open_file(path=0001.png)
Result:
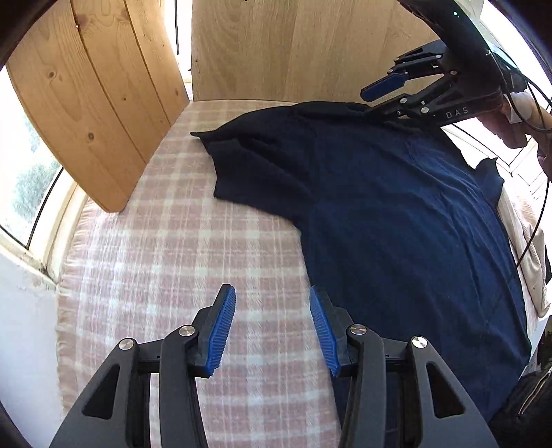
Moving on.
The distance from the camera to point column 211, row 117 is 0.302 meters.
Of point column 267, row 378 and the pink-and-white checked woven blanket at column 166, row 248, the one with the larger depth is the pink-and-white checked woven blanket at column 166, row 248.
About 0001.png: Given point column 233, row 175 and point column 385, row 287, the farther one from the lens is point column 233, row 175.
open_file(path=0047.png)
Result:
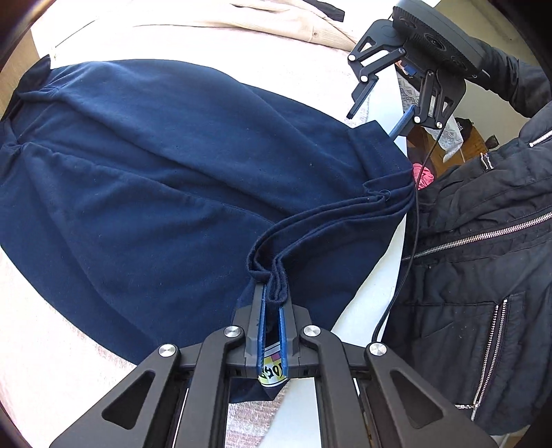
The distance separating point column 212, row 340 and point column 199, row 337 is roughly 0.081 meters.
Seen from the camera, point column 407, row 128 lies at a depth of 0.212 meters.
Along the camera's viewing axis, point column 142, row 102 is 0.173 meters out.
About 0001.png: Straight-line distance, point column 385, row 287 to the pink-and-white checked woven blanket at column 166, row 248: 0.231 meters.
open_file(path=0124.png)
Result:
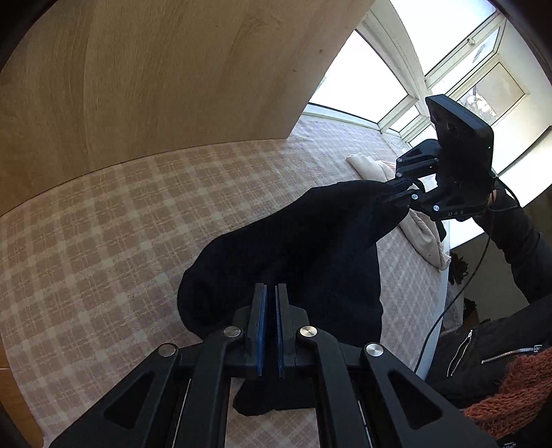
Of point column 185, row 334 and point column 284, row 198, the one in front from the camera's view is point column 185, row 334.
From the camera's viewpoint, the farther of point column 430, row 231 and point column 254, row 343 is point column 430, row 231.
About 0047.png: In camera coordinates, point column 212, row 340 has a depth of 0.069 meters.
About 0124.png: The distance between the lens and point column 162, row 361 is 0.061 meters.
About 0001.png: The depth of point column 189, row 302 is 0.177 meters.
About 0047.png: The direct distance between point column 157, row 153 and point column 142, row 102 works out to 0.091 meters.
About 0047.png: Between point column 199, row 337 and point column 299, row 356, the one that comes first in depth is point column 299, row 356.
